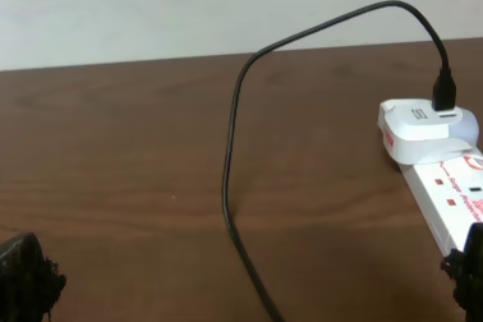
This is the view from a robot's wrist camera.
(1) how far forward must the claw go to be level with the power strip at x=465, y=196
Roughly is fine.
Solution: 18 cm.
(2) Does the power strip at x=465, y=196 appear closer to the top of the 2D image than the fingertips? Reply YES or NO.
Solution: YES.
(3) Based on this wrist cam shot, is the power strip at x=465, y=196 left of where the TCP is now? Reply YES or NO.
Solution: NO.
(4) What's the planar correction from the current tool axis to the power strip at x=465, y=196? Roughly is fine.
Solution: Right 16 cm, down 11 cm.
